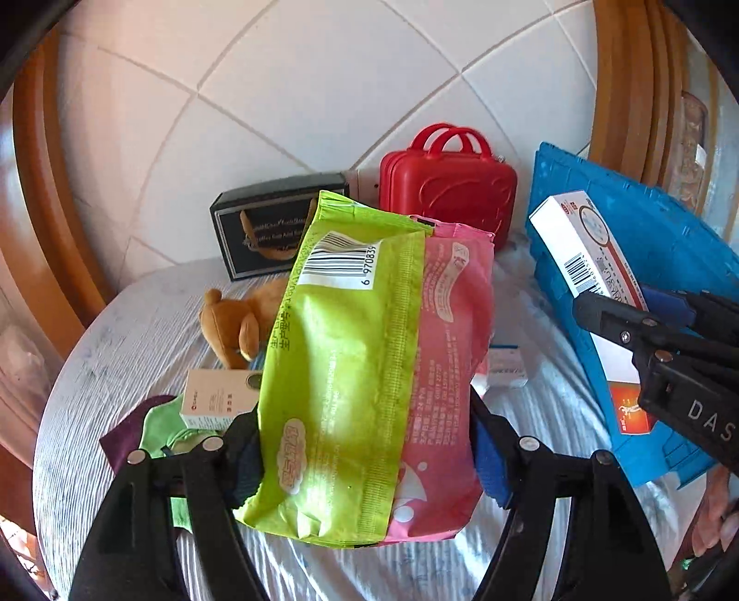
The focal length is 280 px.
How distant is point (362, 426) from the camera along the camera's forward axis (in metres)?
0.08

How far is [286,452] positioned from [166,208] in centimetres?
70.2

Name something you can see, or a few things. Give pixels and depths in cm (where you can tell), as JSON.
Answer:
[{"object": "table", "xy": [116, 352]}, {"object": "soft wipes pack", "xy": [370, 370], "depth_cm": 8.0}]

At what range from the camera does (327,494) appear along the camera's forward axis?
73 millimetres

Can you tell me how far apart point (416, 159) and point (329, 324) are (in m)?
0.44

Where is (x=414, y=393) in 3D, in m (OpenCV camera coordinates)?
(0.014, 0.024, 0.081)

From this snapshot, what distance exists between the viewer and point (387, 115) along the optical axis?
495mm

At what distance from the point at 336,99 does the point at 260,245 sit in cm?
34.0

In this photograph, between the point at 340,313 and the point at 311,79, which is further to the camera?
the point at 311,79

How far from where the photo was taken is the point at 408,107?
487mm

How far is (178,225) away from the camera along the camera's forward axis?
0.56 meters

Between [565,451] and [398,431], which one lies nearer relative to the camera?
[398,431]

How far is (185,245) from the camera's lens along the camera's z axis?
0.60 meters

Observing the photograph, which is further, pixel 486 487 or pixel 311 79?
pixel 311 79

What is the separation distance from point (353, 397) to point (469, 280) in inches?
2.35

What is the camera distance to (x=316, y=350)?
8.5 centimetres

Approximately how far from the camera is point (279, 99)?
0.43m

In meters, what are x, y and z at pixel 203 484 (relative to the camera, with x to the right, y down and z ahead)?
(-0.041, 0.043, 0.052)
